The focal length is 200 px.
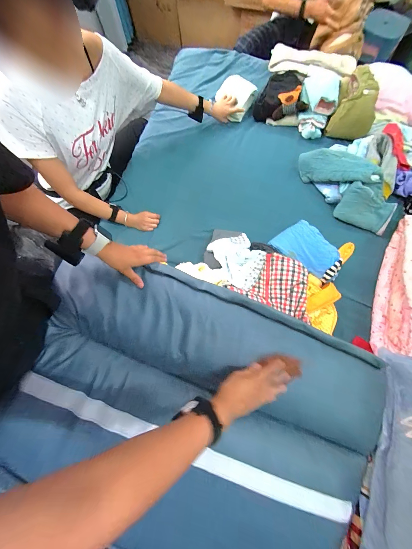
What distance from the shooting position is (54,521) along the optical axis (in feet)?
0.593

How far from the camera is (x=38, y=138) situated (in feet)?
1.917

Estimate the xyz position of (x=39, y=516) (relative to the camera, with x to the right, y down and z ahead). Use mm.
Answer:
(-144, 210, 177)

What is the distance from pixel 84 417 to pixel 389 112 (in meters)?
1.558

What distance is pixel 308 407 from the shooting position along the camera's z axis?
0.499 m

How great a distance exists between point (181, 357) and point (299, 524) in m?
0.541

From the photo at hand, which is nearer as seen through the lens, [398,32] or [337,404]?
[337,404]

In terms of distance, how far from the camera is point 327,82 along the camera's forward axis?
0.965 m

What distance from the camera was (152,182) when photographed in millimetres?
1023

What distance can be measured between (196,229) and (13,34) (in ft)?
2.213

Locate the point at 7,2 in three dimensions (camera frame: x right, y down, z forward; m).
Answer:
(-0.407, -0.559, 0.421)

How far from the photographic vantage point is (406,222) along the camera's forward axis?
77.3 cm

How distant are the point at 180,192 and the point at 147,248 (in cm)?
64.1

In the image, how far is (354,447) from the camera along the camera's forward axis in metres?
0.496

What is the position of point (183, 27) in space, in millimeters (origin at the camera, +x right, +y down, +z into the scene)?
(-196, -2172, 1795)

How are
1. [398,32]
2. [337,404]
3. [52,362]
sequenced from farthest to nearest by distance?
[398,32]
[337,404]
[52,362]

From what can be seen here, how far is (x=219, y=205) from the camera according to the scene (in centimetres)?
107.4

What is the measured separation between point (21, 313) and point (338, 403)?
80.6 centimetres

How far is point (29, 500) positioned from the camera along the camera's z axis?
7.18 inches

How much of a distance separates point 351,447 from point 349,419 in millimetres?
59

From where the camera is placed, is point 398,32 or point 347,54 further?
point 398,32

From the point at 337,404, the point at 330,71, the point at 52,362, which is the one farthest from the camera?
the point at 330,71

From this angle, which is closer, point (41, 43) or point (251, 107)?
point (41, 43)
